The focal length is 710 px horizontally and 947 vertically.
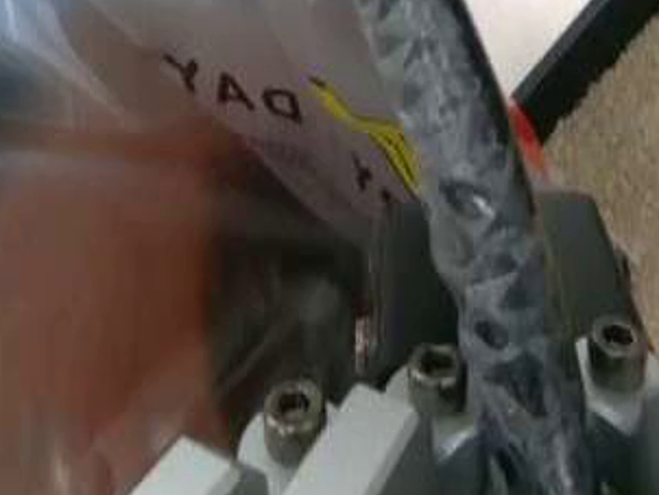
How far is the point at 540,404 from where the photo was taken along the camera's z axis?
8.5 cm

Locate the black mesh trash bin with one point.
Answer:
(426, 62)

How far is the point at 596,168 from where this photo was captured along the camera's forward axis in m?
0.50

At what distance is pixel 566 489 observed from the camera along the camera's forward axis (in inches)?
3.36

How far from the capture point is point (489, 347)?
0.09 m

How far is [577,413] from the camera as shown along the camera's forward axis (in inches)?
3.40

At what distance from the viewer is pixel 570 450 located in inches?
3.37

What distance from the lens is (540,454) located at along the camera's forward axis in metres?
0.09
